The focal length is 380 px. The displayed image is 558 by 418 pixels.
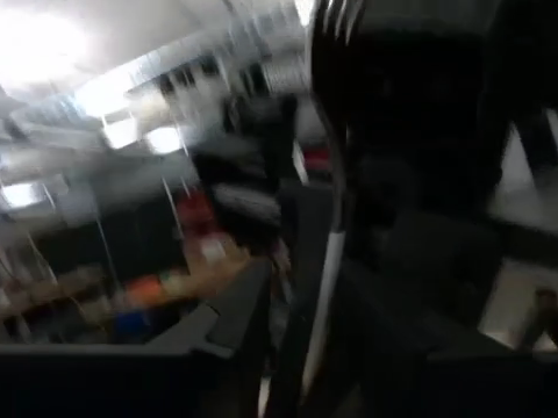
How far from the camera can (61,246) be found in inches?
152.94

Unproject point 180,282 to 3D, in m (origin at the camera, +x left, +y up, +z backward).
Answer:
(0.761, -0.571, -2.894)

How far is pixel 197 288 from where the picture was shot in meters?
2.66

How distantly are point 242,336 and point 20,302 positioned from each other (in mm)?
4114

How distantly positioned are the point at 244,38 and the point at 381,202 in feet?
11.39

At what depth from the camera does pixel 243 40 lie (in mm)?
3271

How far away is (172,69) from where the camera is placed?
3.51 m

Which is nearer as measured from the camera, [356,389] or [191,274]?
[356,389]

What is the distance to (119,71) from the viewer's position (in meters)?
3.50

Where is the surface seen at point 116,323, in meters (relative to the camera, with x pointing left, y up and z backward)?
(1.320, -0.931, -3.018)

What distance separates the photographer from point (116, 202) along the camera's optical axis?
160.24 inches

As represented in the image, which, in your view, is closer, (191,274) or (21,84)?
(191,274)

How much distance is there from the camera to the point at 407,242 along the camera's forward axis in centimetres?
11.5

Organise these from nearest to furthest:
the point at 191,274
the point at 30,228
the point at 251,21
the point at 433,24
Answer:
1. the point at 433,24
2. the point at 191,274
3. the point at 251,21
4. the point at 30,228

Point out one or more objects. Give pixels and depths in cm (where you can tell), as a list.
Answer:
- fork (329,261): 11.0 cm
- tines (336,17)

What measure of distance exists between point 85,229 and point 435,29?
14.489ft

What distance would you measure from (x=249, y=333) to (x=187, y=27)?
140.65 inches

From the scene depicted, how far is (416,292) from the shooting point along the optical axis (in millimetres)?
111
